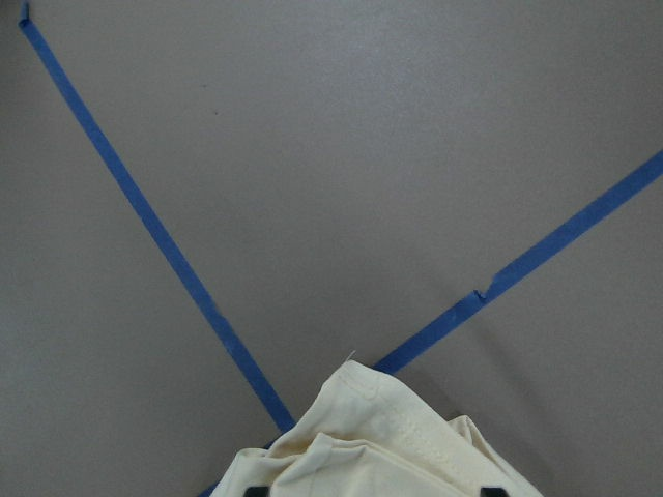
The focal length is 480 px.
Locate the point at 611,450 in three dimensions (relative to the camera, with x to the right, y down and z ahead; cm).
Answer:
(13.4, 9.8, 23.0)

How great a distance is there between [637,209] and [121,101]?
0.316m

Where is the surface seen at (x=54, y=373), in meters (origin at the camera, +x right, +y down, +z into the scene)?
(-0.176, 0.080, 0.302)

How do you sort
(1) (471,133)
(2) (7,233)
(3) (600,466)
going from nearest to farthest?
(3) (600,466), (1) (471,133), (2) (7,233)

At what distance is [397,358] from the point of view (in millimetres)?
257

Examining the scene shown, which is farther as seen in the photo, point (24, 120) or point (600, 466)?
point (24, 120)

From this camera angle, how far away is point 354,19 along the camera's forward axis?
292mm

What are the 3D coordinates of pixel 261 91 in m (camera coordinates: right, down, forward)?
(-0.044, -0.097, 0.299)

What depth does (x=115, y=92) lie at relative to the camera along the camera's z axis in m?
0.323

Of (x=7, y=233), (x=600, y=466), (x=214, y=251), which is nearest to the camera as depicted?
(x=600, y=466)

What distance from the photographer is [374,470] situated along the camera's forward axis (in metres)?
0.247

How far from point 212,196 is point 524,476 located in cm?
23.1

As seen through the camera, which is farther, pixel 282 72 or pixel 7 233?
pixel 7 233

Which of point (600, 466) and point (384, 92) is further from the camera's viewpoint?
point (384, 92)

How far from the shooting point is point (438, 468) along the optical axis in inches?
9.44

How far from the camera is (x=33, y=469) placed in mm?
295

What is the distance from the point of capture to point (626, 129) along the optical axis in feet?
0.818

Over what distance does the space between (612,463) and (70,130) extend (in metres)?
0.376

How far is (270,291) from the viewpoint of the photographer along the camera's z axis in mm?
279

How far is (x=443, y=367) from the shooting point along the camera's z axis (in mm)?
252

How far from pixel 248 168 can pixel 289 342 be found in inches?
4.26

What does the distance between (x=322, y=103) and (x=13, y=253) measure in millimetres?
231

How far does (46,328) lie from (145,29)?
209 mm
